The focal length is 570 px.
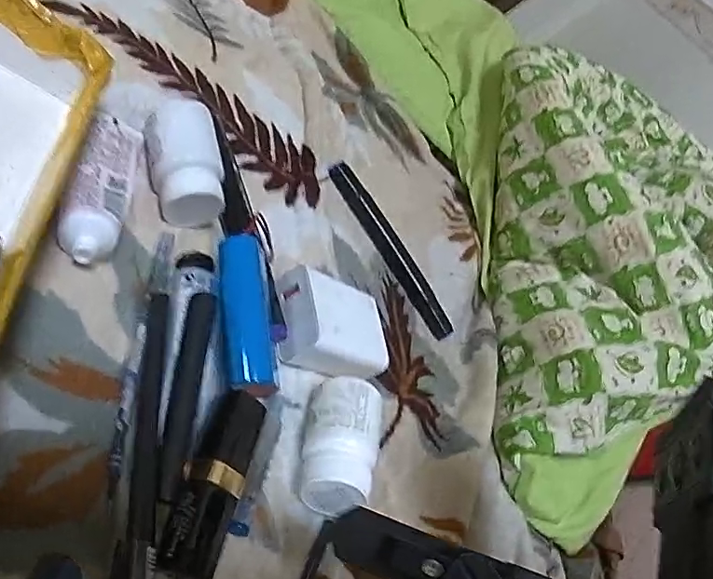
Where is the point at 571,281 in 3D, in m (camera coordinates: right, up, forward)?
(0.175, 0.012, 0.445)

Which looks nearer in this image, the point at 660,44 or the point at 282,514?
the point at 282,514

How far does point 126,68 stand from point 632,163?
488 millimetres

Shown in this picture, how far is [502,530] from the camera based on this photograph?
0.344m

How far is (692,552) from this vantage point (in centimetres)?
14.8

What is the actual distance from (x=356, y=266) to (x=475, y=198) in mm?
199

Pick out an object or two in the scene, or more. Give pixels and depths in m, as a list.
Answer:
- yellow-rimmed white tray [83,80]: 0.229 m
- green patterned cloth [643,258]: 0.411 m
- small white tube [99,193]: 0.217 m

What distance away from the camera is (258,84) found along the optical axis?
385 mm

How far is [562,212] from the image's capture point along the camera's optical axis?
1.458ft

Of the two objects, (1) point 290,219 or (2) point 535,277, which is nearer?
(1) point 290,219

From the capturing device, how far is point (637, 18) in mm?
1035

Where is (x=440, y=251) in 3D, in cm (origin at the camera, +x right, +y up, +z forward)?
(7.0, 3.2, 47.5)

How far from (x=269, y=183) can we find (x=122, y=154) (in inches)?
4.28

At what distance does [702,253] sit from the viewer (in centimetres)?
42.8

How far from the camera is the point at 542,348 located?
0.411 meters

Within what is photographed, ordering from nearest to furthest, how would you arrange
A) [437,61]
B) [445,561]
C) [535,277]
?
[445,561] < [535,277] < [437,61]

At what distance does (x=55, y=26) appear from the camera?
21.3 centimetres

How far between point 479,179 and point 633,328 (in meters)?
0.198
